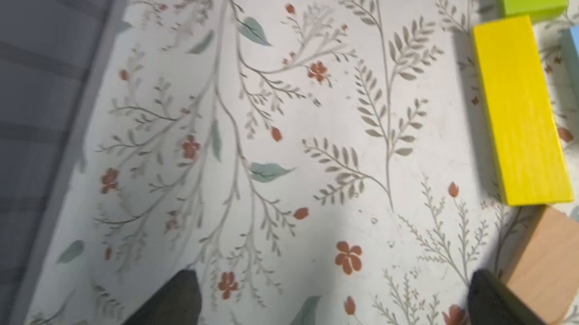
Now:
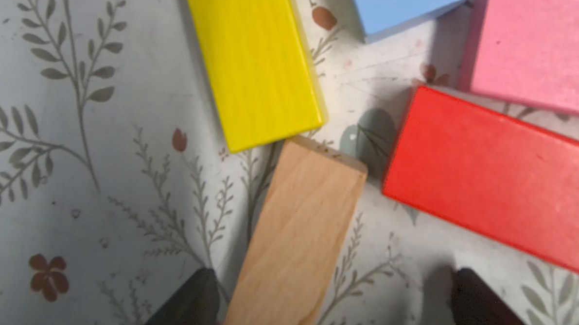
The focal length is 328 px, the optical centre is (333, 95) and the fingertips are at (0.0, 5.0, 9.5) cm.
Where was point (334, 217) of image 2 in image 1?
out of view
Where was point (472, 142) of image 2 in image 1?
out of view
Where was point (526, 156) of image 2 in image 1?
out of view
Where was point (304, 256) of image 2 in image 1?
[556, 280]
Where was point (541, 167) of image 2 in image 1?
out of view
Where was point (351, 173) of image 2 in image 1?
out of view
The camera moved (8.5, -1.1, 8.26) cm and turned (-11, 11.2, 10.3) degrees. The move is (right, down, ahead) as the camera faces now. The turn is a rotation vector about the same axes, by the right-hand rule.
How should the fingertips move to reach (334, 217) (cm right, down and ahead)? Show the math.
In image 1: out of view, so can't triangulate
Depth ≈ 8.8 cm
Right of the camera ≈ 0.0 cm
Down from the camera ≈ 3.1 cm
From the fingertips = (right, down, depth) - fingertips = (0.0, 3.1, 8.8) - (0.0, 5.0, 9.5) = (0.0, -1.9, -0.7) cm
Between the fingers? no
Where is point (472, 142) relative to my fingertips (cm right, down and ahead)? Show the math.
In image 1: out of view, so can't triangulate
Depth ≈ 8.4 cm
Right of the camera = (x - centre x) · depth / focal length = (472 - 333) · 8.4 / 328 = 3.6 cm
Down from the camera = (y - centre y) · depth / focal length = (142 - 95) · 8.4 / 328 = 1.2 cm
From the fingertips = (right, down, depth) - fingertips = (3.6, 1.2, 8.4) - (0.0, 5.0, 9.5) = (3.6, -3.8, -1.1) cm
Between the fingers? no
